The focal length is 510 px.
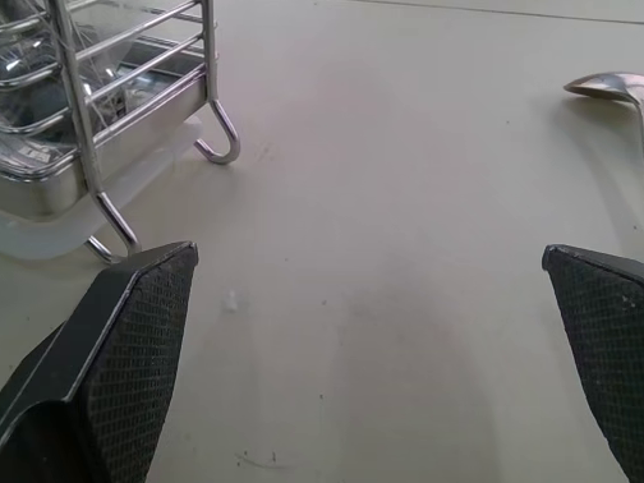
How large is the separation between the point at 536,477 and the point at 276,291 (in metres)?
0.07

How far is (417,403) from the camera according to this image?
0.11 metres

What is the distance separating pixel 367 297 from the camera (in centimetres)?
13.4

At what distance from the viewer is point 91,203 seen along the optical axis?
14.1 centimetres

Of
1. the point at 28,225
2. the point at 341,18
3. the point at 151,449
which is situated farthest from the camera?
the point at 341,18

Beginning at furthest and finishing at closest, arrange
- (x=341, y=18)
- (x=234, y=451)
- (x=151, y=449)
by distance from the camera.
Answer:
(x=341, y=18) → (x=234, y=451) → (x=151, y=449)

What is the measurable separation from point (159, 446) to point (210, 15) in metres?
0.12

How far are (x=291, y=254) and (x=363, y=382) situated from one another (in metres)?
0.04

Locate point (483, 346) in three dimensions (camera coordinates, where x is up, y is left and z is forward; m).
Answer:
(-0.025, -0.039, 0.126)

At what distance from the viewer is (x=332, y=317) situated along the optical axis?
128 millimetres

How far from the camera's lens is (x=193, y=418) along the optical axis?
0.10 meters

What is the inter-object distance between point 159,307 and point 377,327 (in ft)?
0.20

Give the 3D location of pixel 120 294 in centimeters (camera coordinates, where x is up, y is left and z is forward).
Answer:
(-0.8, 2.9, 7.1)

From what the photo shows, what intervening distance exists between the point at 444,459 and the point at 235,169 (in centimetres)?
11.1

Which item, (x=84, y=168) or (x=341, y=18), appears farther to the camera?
(x=341, y=18)

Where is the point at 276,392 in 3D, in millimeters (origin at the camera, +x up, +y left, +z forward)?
(-33, 10, 111)

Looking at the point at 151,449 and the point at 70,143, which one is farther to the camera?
the point at 70,143

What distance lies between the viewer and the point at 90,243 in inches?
5.25

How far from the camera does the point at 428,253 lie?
0.15 m

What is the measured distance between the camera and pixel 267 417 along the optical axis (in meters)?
0.11

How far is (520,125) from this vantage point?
0.21 meters

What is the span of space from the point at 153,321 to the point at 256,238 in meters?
0.07
